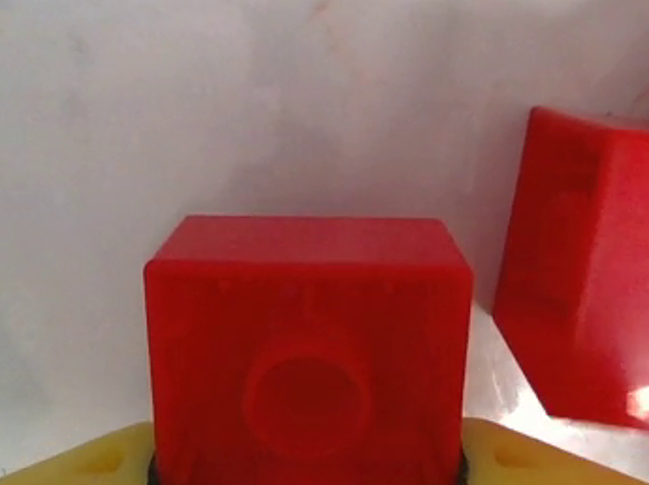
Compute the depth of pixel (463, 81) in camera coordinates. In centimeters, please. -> approximately 10.2cm
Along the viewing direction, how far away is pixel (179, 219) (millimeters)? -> approximately 108mm
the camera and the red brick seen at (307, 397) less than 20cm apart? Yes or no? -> yes
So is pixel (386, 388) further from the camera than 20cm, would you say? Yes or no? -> no
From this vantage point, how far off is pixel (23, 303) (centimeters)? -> approximately 11.2cm
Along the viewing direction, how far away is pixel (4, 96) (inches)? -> approximately 4.1in
